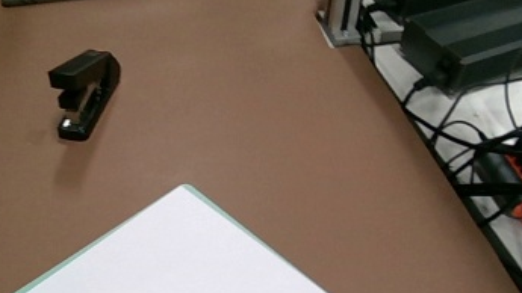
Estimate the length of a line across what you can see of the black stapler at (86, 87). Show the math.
Physical span ~ 8.8 cm
Endpoints: (81, 54), (93, 127)
Span in the image = sqrt((93 - 81)**2 + (127 - 54)**2) = 74 px
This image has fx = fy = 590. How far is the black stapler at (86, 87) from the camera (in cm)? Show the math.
Depth = focal length * physical span / span in the image = 590 * 8.8 / 74 = 70.2 cm
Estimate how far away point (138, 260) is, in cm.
58.2
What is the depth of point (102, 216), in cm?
62.4
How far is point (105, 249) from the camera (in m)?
0.59
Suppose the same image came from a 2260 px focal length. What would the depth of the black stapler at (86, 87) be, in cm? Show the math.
Depth = focal length * physical span / span in the image = 2260 * 8.8 / 74 = 268.8 cm
